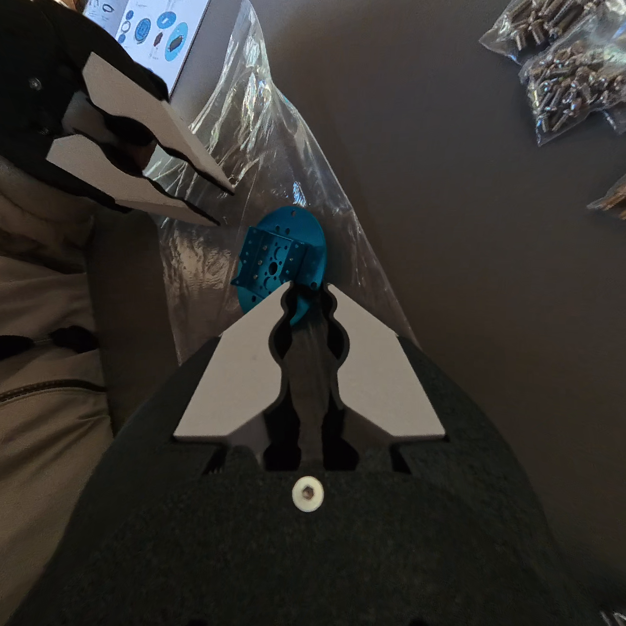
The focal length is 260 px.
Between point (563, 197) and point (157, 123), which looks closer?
point (563, 197)

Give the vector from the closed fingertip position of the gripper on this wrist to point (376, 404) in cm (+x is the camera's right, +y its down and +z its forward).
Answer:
(1.8, 4.0, -8.1)

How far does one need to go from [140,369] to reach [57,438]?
0.075 metres

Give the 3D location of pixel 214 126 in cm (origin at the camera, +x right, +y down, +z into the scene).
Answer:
(-8.6, -16.4, 23.0)

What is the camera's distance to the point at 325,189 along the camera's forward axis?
163 mm

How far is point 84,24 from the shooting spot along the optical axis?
5.83 inches

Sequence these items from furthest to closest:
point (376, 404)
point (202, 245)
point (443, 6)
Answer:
point (202, 245)
point (443, 6)
point (376, 404)

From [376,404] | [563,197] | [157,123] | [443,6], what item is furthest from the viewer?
[157,123]

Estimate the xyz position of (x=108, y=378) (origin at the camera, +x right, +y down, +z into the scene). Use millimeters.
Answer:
(-210, 67, 270)

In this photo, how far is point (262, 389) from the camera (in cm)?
7.5

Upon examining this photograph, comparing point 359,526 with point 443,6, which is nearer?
point 359,526

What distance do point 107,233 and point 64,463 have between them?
243 mm

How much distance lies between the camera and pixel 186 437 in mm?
63

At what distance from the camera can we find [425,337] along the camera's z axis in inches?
4.94

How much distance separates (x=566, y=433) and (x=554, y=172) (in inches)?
4.05

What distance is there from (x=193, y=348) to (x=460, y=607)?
8.13 inches

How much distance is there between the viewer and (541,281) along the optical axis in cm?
10.6

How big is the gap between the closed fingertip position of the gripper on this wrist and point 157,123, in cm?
14.3

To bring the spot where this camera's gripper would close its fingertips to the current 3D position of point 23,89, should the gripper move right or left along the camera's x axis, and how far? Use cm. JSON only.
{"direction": "left", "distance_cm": 16.2}

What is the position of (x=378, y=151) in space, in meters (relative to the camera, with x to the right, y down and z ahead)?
(0.037, -0.092, 0.149)

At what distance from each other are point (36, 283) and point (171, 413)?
331mm

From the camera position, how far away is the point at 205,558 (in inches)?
1.65

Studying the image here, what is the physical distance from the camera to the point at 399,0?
0.503 feet

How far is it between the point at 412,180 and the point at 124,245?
0.981 feet

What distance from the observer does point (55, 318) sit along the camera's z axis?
0.906 feet

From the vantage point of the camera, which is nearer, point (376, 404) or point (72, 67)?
point (376, 404)

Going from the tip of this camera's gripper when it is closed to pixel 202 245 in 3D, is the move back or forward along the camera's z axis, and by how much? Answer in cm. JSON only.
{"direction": "forward", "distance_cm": 6.6}
